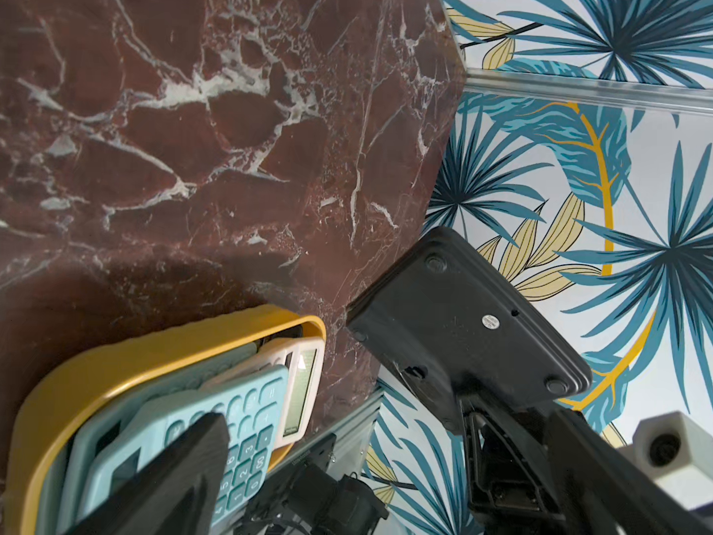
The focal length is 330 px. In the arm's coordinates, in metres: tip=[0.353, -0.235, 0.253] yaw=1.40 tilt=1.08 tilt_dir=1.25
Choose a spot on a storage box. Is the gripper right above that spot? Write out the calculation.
Storage box: at (81, 377)
Going straight down, the gripper lands at: (22, 215)
Offset right in the picture: about -0.026 m (as if seen from straight overhead; perspective puts the point's pixel right of the landing spot)
Offset up in the picture: about -0.084 m
Picture right, in the arm's axes = (cos(yaw), sin(yaw)) = (cos(1.40), sin(1.40)) = (0.170, 0.985)
Picture up, in the arm's axes = (-sin(yaw), cos(yaw)) = (-0.985, 0.170)
Move = offset right * picture right + offset up * picture up = -0.026 * (0.170, 0.985) + (-0.084) * (-0.985, 0.170) = (0.078, -0.040) m
Goal = tip + move = (0.353, -0.235) + (0.078, -0.040) = (0.431, -0.275) m
Length of the move = sqrt(0.078^2 + (-0.040)^2) = 0.088 m
Lined up (within 0.02 m)? 0.088 >= 0.02, so no
